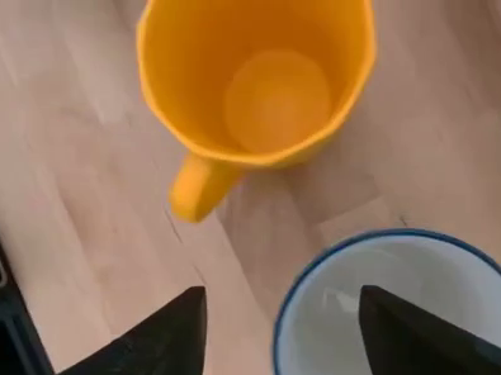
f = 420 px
As far as I can tell, the handle seen at (208, 176) is 17.3 centimeters from the camera.
To reach the handle seen at (208, 176), the hand has to go left.
In the wrist camera frame, the gripper points at the handle seen at (208, 176) by going up.
The displacement from the fingertips to the yellow mug seen at (256, 65) in the end-effector frame is 0.7 centimeters left, 6.1 centimeters up and 16.5 centimeters forward.
